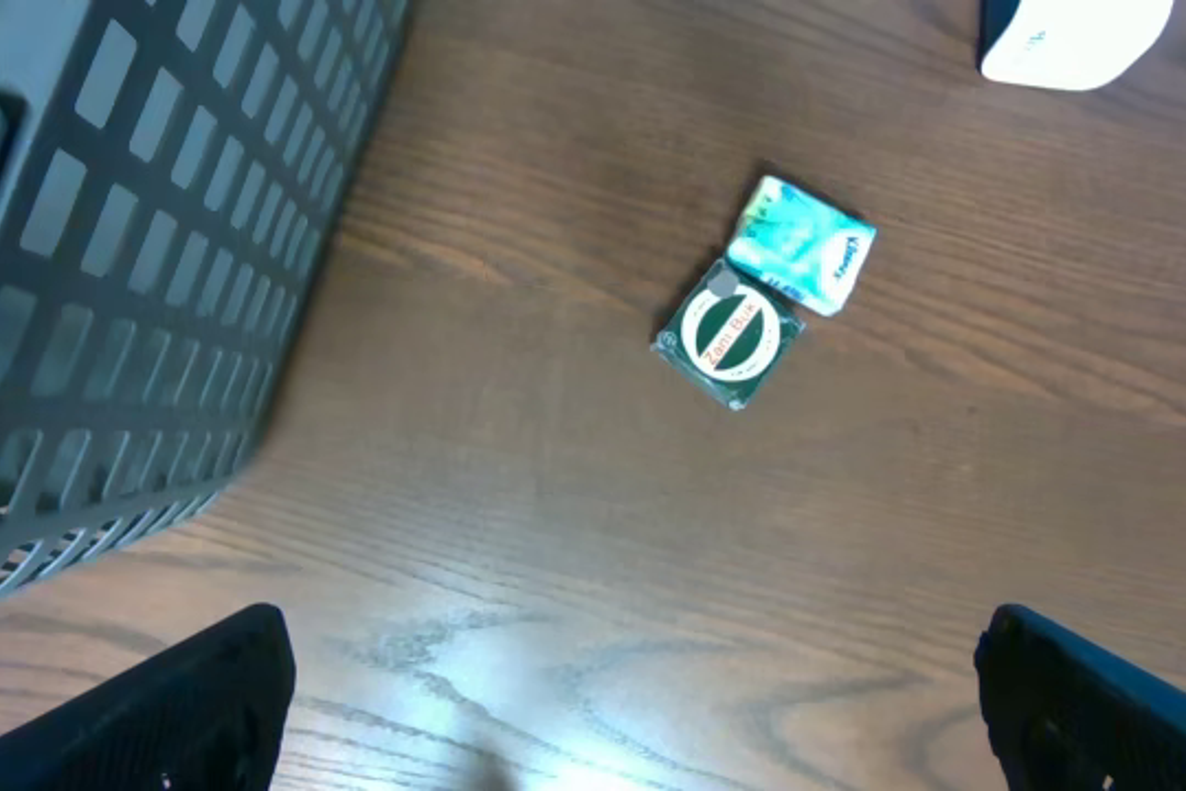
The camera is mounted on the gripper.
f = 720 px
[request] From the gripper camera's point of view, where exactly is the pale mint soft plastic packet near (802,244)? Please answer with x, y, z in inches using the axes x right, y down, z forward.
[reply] (3.8, -3.4, 15.8)
